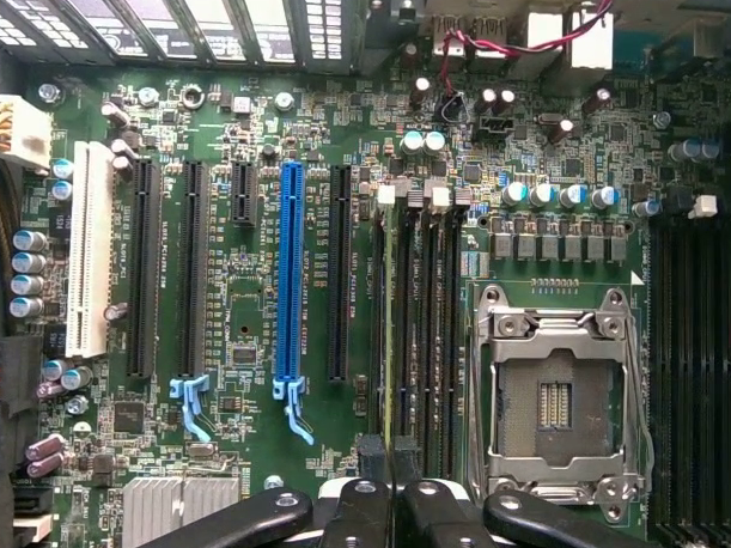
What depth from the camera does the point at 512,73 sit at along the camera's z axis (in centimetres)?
20.6

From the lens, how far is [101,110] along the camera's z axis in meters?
0.202

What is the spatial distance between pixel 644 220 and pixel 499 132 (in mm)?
80

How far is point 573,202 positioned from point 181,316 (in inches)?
6.90

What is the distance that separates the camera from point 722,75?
0.719ft

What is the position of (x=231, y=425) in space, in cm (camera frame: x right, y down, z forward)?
(-5.7, 6.5, 20.1)

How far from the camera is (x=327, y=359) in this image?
0.661 ft

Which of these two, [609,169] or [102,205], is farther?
[609,169]

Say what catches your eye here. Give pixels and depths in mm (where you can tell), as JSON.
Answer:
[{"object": "blue slot strip", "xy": [292, 271], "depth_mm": 198}, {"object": "ram", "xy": [388, 328]}, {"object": "CPU socket", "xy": [556, 394], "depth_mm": 207}]

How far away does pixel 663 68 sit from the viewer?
0.696 feet

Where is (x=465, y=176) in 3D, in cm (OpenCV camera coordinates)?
(4.5, -4.3, 20.9)

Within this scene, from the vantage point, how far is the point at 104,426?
7.78 inches

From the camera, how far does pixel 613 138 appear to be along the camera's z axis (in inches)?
8.43

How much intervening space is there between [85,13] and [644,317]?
259 mm

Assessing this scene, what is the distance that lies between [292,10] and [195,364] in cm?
14.0

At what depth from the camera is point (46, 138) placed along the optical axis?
0.196 m
